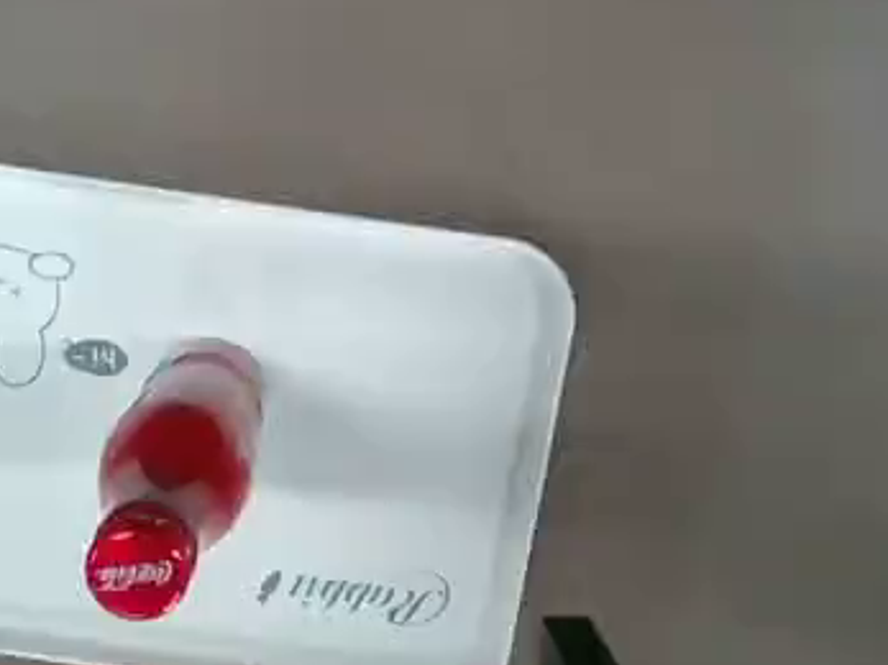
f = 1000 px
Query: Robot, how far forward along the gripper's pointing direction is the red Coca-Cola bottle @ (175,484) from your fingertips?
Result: about 13.4 cm
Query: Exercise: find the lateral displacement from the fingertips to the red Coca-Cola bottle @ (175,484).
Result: 3.2 cm to the left
